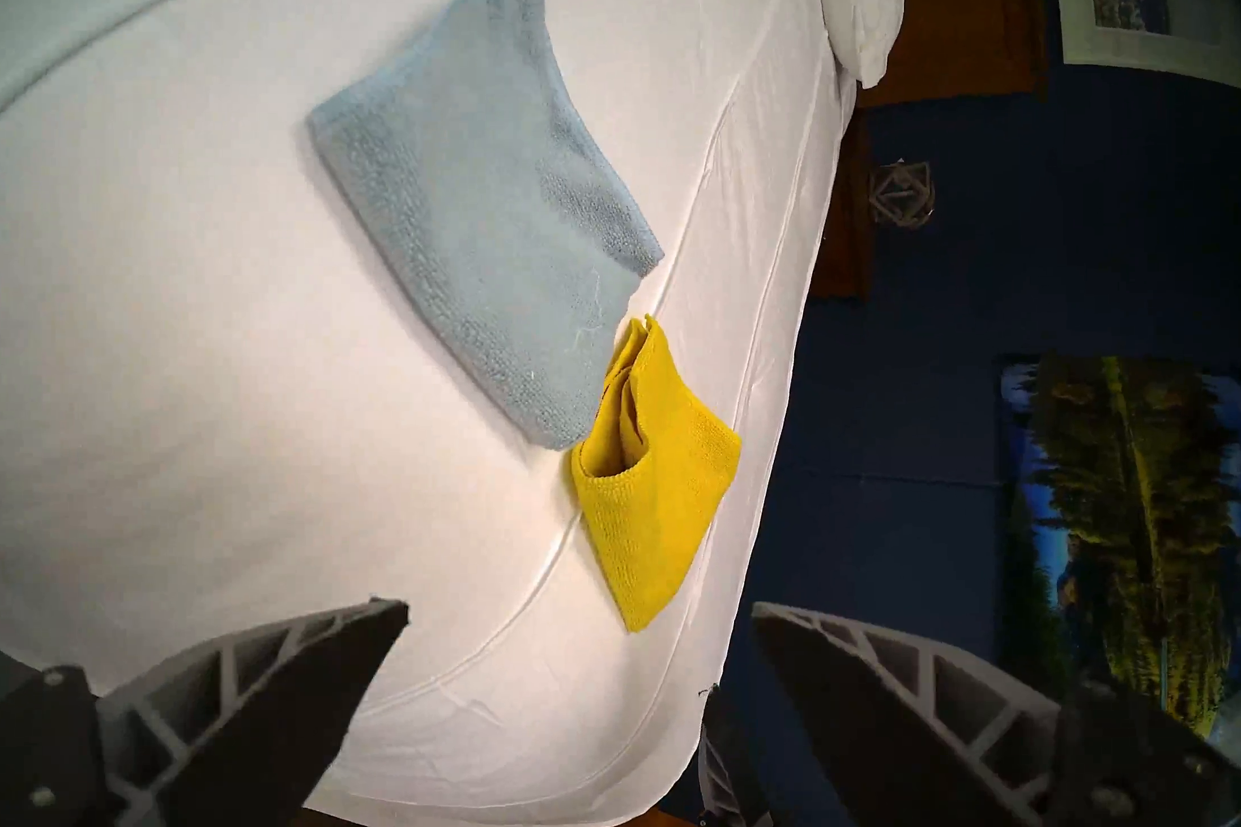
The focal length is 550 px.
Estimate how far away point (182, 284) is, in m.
0.120
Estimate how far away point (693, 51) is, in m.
0.432
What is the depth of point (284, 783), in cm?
7.2
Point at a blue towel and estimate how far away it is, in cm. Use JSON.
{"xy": [472, 170], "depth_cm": 18.0}
